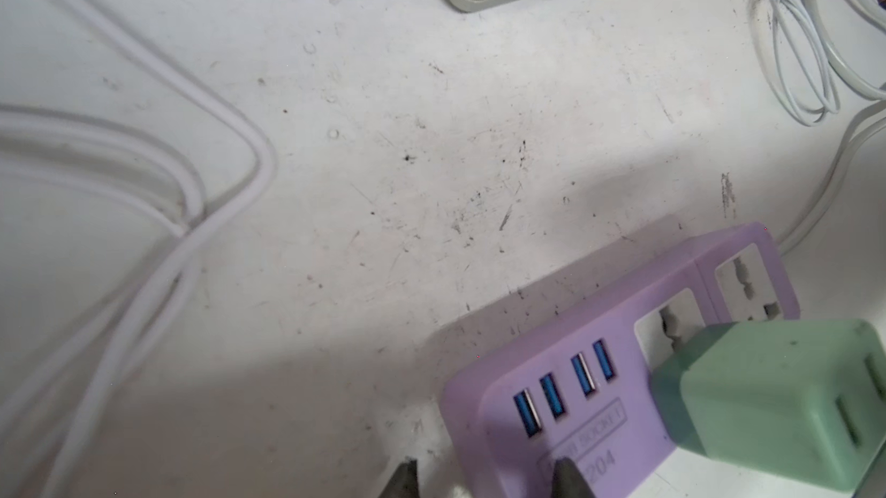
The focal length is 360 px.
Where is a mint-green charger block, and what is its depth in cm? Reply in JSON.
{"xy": [778, 398], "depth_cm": 8.6}
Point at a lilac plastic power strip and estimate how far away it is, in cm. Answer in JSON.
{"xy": [550, 400], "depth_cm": 10.5}
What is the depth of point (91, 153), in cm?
9.2
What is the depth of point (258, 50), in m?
0.114
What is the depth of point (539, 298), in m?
0.142
